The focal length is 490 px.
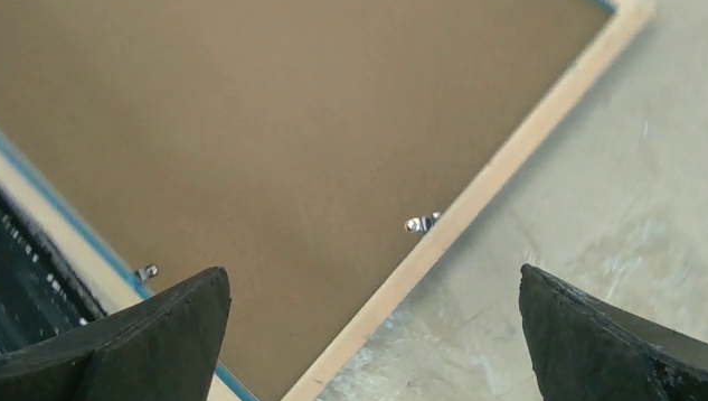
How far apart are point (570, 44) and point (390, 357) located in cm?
21.3

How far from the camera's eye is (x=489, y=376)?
0.911ft

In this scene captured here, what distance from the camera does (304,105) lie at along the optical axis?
12.07 inches

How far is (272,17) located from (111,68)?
0.118 m

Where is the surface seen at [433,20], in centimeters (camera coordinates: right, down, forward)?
(4.9, -10.9, 29.2)

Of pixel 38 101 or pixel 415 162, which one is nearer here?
pixel 415 162

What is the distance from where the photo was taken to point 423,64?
0.292 m

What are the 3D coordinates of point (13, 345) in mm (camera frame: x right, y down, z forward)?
(-234, 100, 345)

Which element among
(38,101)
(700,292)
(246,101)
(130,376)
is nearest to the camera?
(130,376)

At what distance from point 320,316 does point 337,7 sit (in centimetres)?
19.2

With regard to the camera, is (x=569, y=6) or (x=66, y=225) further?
(x=66, y=225)

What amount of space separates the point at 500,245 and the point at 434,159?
64 mm

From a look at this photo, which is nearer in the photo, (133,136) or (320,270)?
(320,270)

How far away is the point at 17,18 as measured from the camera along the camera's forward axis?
354 millimetres

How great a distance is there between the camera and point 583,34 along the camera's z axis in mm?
273

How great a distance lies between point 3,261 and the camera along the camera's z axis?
0.351m

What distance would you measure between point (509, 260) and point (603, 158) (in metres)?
0.079

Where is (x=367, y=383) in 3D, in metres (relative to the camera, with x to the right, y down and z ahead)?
(0.008, 0.110, 0.292)

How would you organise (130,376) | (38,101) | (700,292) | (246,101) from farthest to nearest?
(38,101) > (246,101) > (700,292) > (130,376)

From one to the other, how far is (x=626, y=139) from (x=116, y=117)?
0.323 meters

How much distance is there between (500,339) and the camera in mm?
277

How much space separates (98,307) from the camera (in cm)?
33.5

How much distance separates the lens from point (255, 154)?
0.312m
